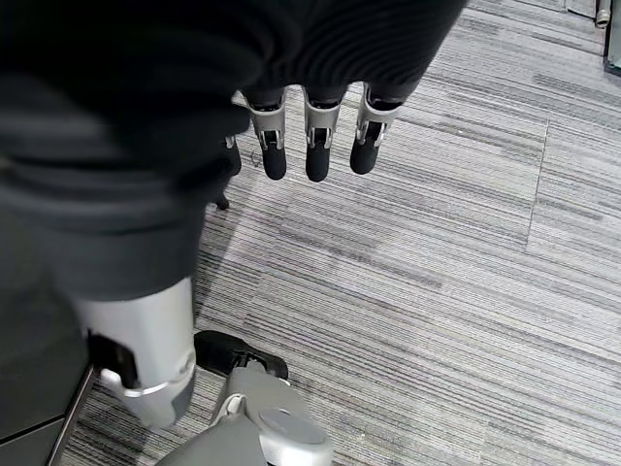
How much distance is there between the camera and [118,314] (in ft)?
0.239

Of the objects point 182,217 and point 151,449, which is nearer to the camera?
point 182,217

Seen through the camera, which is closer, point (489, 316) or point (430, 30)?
point (430, 30)

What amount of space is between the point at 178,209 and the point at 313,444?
9.27 inches

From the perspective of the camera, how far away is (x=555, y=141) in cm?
63.0

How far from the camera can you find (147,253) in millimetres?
66

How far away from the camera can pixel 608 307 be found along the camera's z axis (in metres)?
0.554

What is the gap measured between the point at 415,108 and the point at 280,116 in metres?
0.628

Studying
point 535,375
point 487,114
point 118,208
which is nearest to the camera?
point 118,208

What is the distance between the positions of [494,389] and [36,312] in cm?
65.4

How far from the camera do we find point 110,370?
9.0 cm

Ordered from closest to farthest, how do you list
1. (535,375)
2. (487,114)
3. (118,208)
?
(118,208) → (535,375) → (487,114)

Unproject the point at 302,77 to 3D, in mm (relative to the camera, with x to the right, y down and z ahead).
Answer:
(2, -42, 75)

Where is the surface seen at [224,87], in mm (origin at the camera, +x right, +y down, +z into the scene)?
(-13, -30, 58)

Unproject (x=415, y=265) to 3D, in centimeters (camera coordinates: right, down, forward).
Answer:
(22.9, 3.4, 58.6)

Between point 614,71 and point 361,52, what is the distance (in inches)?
38.34

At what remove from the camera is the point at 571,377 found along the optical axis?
1.745 feet

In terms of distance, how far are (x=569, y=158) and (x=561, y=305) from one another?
301 millimetres

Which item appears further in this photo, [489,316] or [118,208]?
[489,316]

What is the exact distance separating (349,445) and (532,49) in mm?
904

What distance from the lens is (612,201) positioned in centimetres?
59.8

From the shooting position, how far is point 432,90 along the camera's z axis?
0.666 meters

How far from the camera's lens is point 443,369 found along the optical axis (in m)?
0.543
